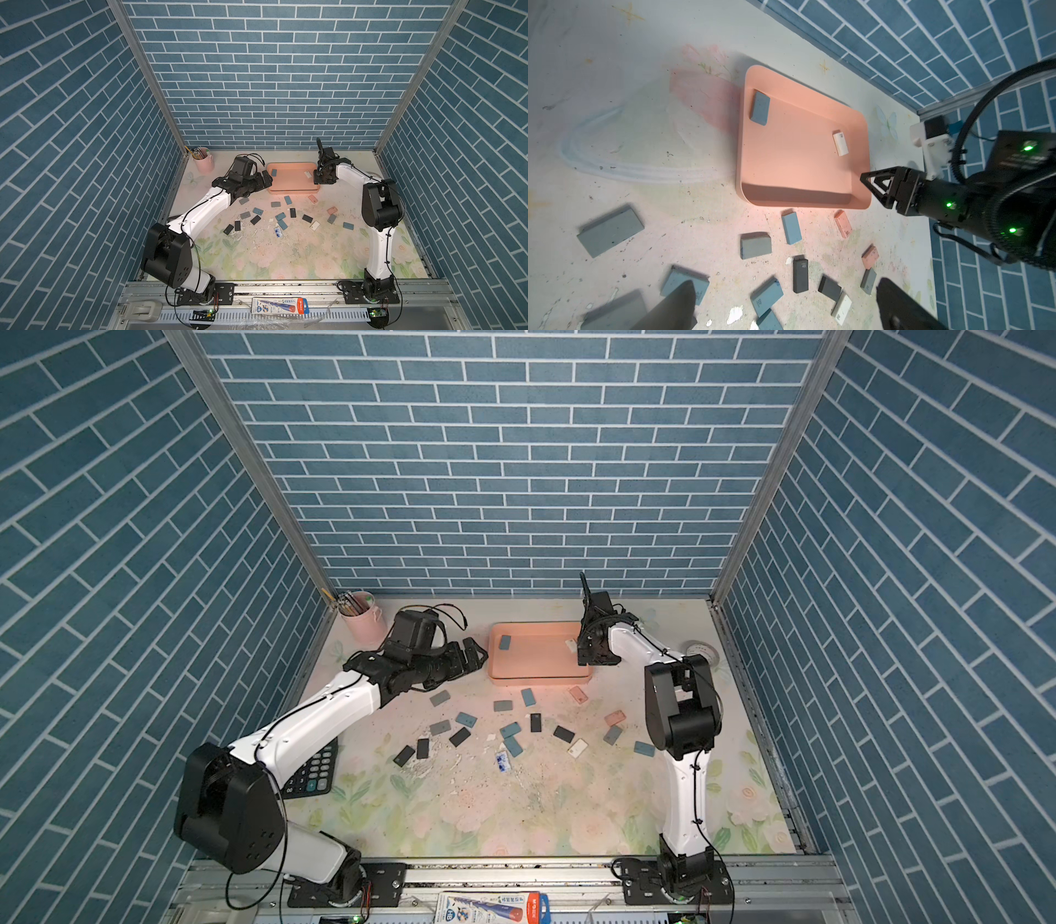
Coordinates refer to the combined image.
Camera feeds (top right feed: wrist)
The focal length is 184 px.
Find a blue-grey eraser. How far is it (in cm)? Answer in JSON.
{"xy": [760, 108], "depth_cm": 29.1}
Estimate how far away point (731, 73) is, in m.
0.28
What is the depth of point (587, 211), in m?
0.18
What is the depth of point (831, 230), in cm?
35.7
